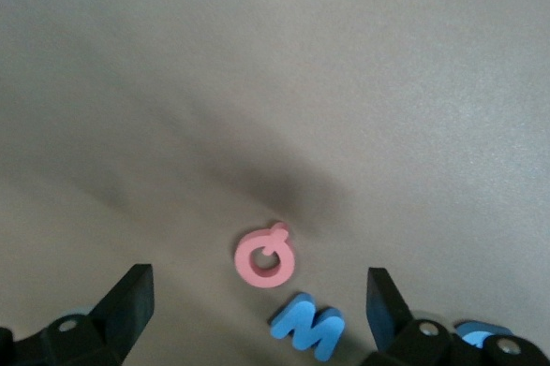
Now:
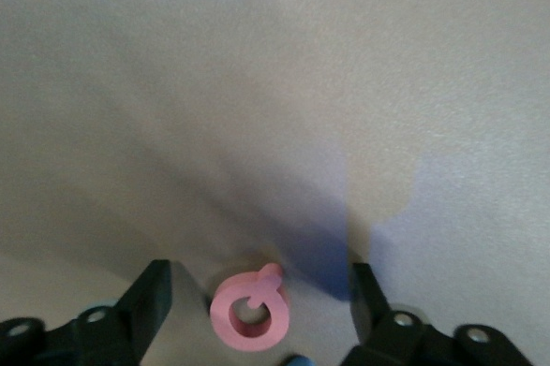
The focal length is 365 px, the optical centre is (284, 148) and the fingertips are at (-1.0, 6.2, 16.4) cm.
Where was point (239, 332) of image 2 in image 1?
[257, 273]
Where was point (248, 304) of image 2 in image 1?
[263, 252]
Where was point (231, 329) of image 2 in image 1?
[251, 271]
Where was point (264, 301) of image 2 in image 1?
[275, 250]
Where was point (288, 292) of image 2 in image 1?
[293, 243]
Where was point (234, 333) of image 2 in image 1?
[253, 274]
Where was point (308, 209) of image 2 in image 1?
[307, 180]
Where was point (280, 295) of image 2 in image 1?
[287, 245]
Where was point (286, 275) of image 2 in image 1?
[291, 230]
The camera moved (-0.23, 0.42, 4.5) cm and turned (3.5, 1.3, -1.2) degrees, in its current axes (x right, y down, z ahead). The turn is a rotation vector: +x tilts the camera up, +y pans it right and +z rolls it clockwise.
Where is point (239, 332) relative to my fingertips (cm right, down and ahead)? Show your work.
Same point in image 1: (257, 273)
Lens distortion: small
Corrected for the turn = (257, 273) rotated by (-3.5, -1.3, 1.2) degrees = (245, 298)
Parallax in y = 298 - 332 = -34 px
Pixels from centre = 298 - 148 = 150 px
Depth = (focal length * move down - pixels from centre * move ahead) / parallax = (365 * 0.42 - 150 * 4.5) / (-34) = (153.3 - 675) / (-34) = -521.7 / (-34) = 15.3 cm
Right of the camera = (x - centre x) * depth / focal length = (239 - 284) * 15.3 / 365 = -1.9 cm
Down from the camera = (y - centre y) * depth / focal length = (332 - 148) * 15.3 / 365 = 7.7 cm
From the fingertips = (right, down, depth) - fingertips = (-1.9, 7.7, 15.3) - (-1.0, 6.2, 16.4) = (-0.9, 1.5, -1.1) cm
Between the fingers? maybe
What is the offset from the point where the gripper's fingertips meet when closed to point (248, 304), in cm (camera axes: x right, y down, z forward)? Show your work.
Same point in image 1: (263, 252)
Lens distortion: small
Corrected for the turn = (263, 252) rotated by (-3.5, -1.3, 1.2) degrees = (252, 276)
Parallax in y = 276 - 304 = -28 px
Pixels from centre = 276 - 148 = 128 px
Depth = (focal length * move down - pixels from centre * move ahead) / parallax = (365 * 0.42 - 128 * 4.5) / (-28) = (153.3 - 576) / (-28) = -422.7 / (-28) = 15.1 cm
Right of the camera = (x - centre x) * depth / focal length = (248 - 284) * 15.1 / 365 = -1.5 cm
Down from the camera = (y - centre y) * depth / focal length = (304 - 148) * 15.1 / 365 = 6.5 cm
From the fingertips = (right, down, depth) - fingertips = (-1.5, 6.5, 15.1) - (-1.0, 6.2, 16.4) = (-0.5, 0.3, -1.3) cm
Between the fingers? yes
